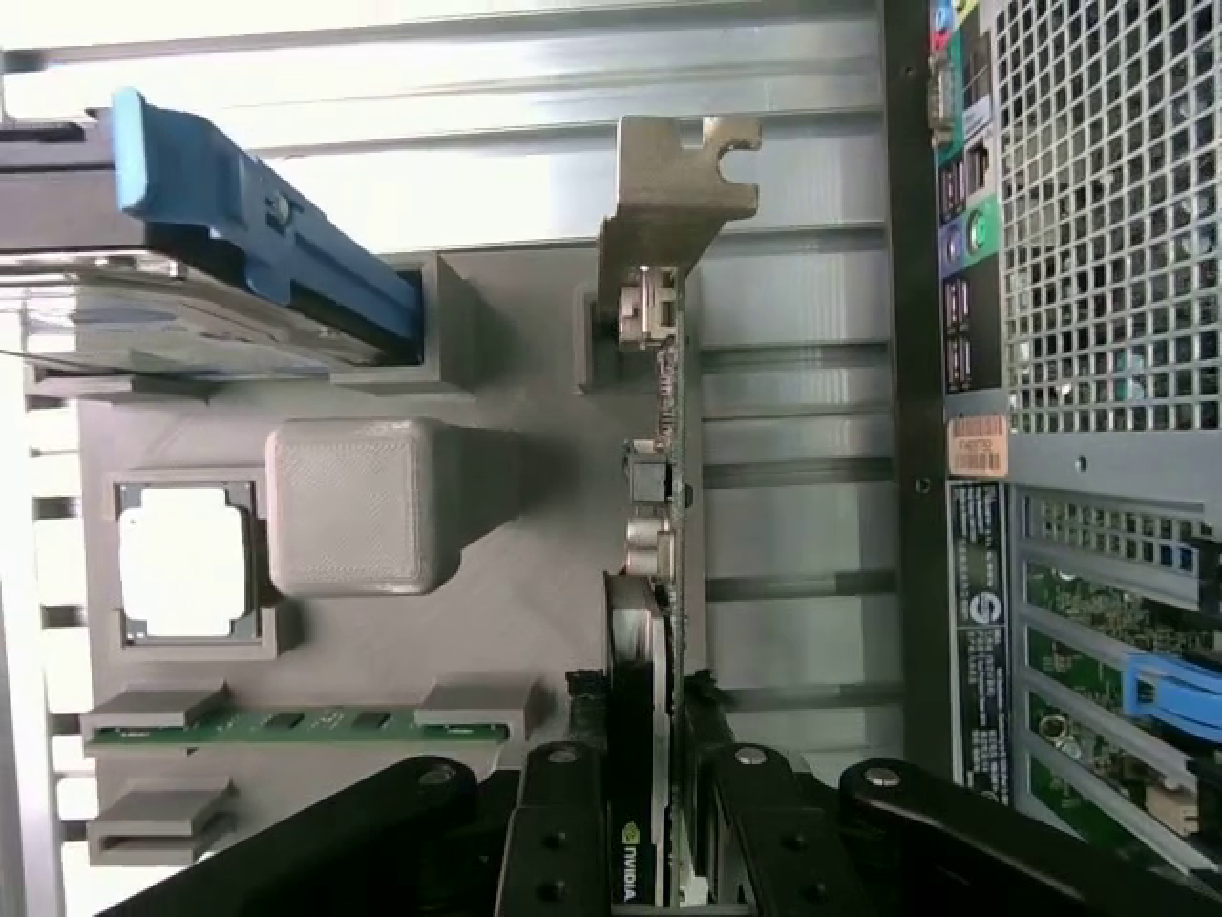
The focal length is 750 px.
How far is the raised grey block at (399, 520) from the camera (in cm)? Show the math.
True size ~ 2.8 cm
Endpoints: (399, 419), (399, 595)
Size in pixels = 595 - 419 = 176 px
Depth = focal length * true size / size in pixels = 750 * 2.8 / 176 = 11.9 cm
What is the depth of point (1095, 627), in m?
0.19
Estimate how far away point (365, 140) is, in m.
0.27
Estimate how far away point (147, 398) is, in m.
0.25
